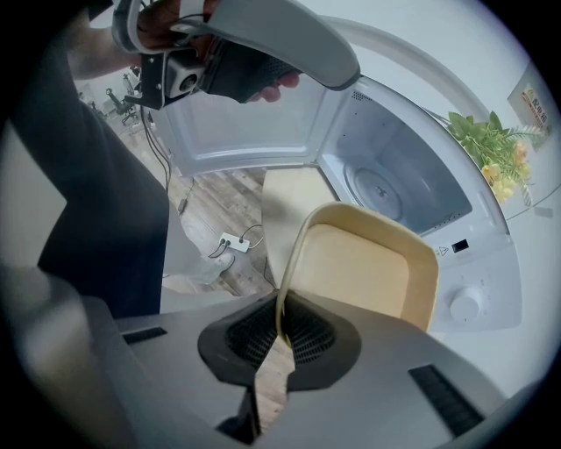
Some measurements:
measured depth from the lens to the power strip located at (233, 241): 94.6 centimetres
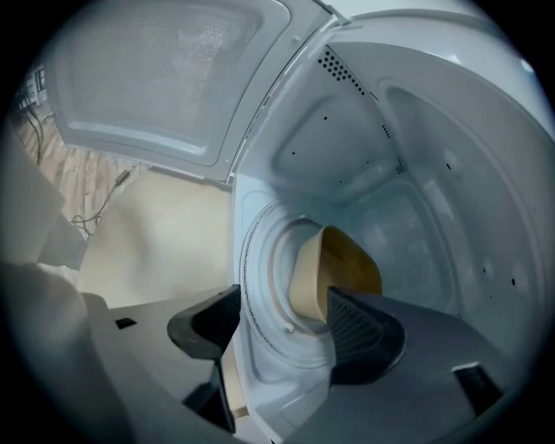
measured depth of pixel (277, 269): 15.8 centimetres
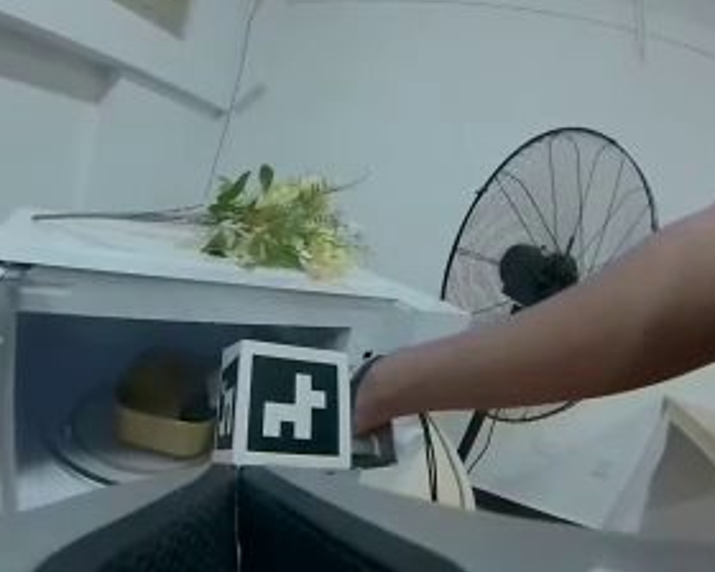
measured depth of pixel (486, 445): 169.2 centimetres
